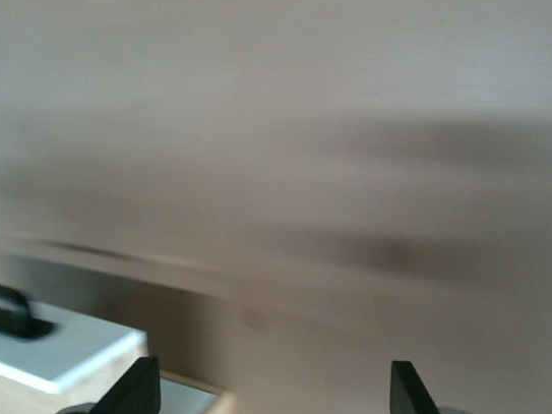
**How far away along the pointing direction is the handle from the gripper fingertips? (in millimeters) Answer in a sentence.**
The along-axis distance from the fingertips to the handle works out to 156 mm.

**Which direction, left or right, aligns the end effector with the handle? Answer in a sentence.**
With respect to the fingers, the handle is located on the left.

